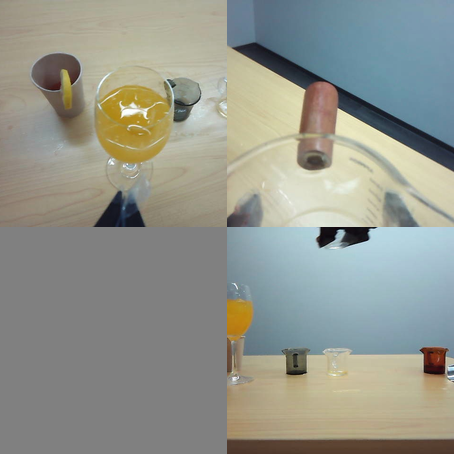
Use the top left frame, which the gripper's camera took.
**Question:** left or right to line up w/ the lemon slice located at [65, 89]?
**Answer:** left

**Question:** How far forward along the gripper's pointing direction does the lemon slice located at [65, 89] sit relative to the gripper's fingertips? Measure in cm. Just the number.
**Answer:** 18.7

